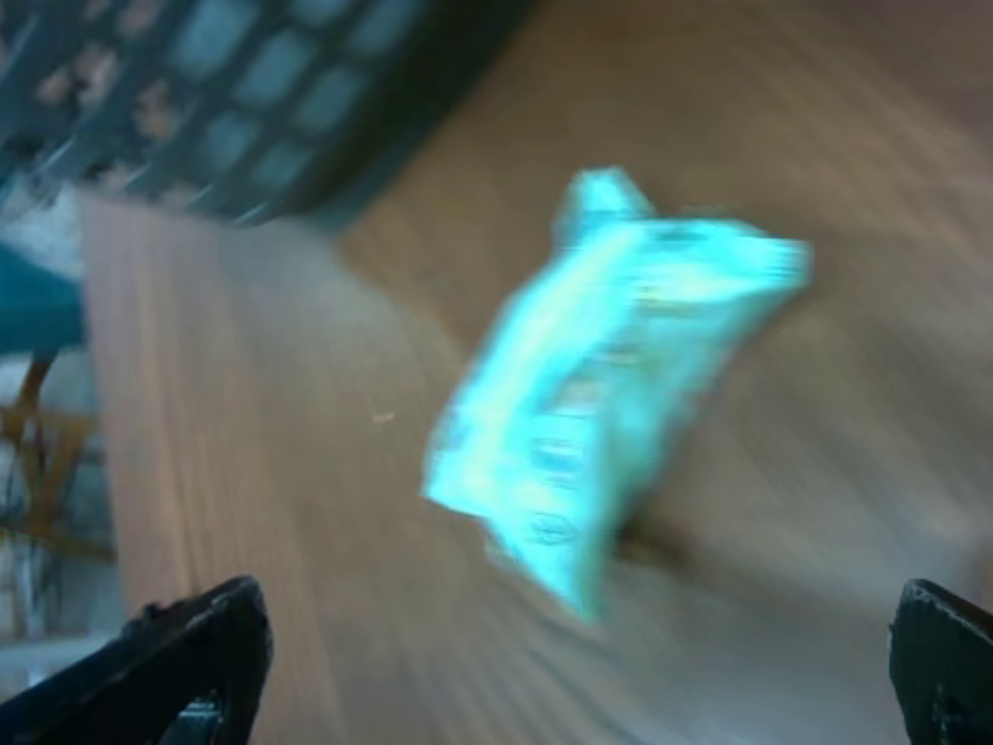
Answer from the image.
Operator: Give the fingertip-relative position of the green packet, gripper frame.
Robot: Relative to the gripper's fingertips, the green packet is positioned 10 millimeters to the right, 9 millimeters up and 85 millimeters forward.
